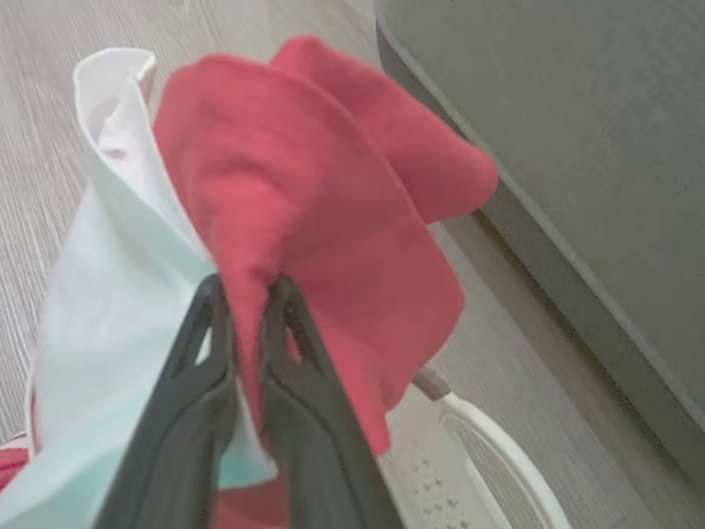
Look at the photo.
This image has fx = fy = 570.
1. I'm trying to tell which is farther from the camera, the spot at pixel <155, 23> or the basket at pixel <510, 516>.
spot at pixel <155, 23>
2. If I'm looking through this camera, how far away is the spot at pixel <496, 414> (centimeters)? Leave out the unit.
50.2
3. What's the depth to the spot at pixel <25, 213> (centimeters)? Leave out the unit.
45.7
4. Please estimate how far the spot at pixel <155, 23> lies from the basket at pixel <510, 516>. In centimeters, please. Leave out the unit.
58.4
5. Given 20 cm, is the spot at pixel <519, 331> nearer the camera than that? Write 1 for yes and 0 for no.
0
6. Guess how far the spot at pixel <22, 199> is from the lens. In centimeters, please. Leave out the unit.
46.2
